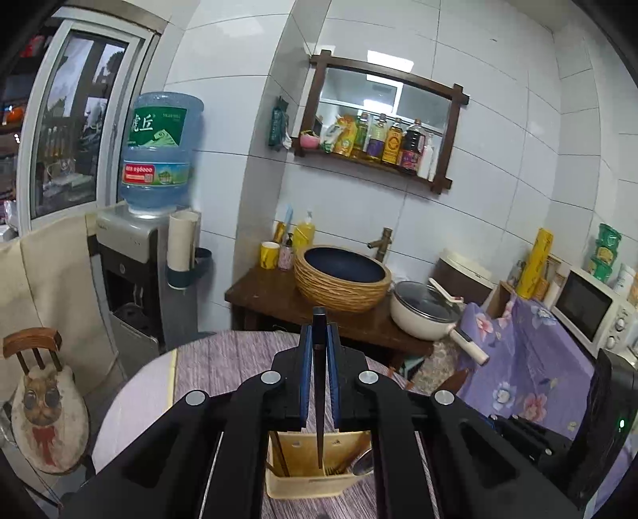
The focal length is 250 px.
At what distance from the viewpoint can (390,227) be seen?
113.4 centimetres

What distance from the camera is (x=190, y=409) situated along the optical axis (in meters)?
0.056

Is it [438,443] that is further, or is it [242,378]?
[242,378]

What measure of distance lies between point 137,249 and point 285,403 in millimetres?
749

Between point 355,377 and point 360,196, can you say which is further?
point 360,196

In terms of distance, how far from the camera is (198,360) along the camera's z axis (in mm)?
520

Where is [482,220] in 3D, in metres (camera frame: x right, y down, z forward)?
(0.833, -0.245, 1.037)

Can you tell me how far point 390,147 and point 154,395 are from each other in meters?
1.167

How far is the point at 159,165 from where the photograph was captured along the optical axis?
57.4 centimetres

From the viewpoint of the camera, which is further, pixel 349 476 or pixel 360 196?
pixel 360 196

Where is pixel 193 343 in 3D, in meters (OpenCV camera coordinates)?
(-0.333, 0.200, 0.563)

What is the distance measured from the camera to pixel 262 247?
1087mm

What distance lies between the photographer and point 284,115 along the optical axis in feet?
2.599

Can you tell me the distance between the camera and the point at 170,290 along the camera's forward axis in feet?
2.413

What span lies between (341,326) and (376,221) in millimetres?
566

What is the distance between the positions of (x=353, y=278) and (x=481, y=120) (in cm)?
104.8

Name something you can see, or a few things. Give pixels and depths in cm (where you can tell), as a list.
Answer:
- cream pot [425, 310]: 77.4 cm
- blue water jug [160, 151]
- single dark chopstick [319, 383]
- woven-sided basin [343, 277]

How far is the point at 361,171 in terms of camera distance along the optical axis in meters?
1.070
